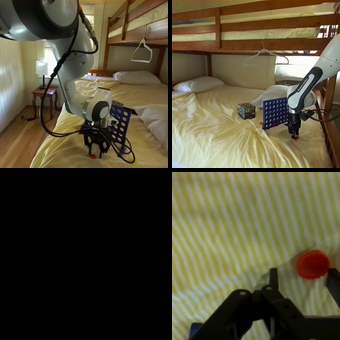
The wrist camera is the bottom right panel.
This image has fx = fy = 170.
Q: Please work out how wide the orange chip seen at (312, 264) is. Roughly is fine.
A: 3 cm
